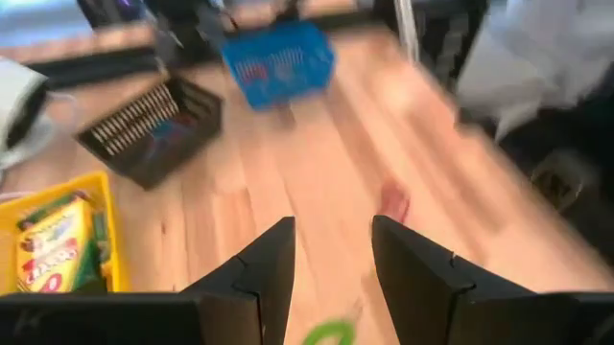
point (353, 261) camera depth ... 324 millimeters.
point (300, 208) observed depth ... 365 millimeters.
range to point (438, 197) ... 368 millimeters.
point (433, 44) depth (from camera) ... 661 millimeters.
Distance (point (353, 261), point (70, 146)) ... 423 millimeters.
point (40, 139) depth (from camera) ... 436 millimeters.
point (70, 146) depth (from camera) ... 437 millimeters.
